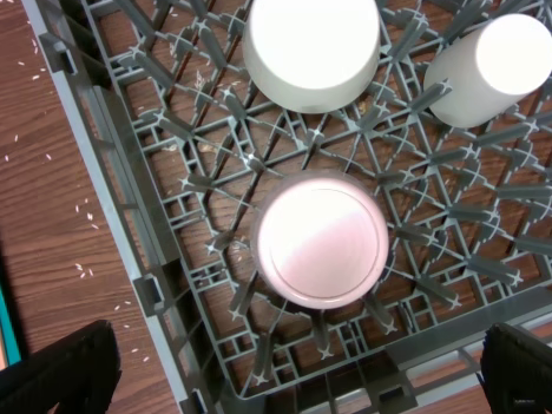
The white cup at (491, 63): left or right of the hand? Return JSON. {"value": "right"}
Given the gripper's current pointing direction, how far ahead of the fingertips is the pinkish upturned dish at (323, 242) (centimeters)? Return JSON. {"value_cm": 17}
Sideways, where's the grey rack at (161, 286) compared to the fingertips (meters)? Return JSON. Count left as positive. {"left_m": 0.11}
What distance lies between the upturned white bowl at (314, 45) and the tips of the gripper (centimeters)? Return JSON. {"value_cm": 24}
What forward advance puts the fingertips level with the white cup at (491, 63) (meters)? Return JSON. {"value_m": 0.21}
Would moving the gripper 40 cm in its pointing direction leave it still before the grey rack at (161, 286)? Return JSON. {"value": false}
